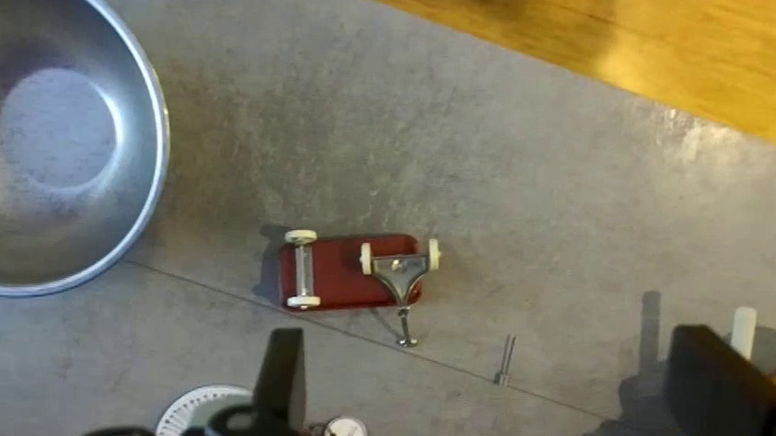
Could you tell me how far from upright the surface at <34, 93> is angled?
88°.
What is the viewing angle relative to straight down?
7°.
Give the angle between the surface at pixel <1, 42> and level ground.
31°.
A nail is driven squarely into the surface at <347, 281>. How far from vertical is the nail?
16°.
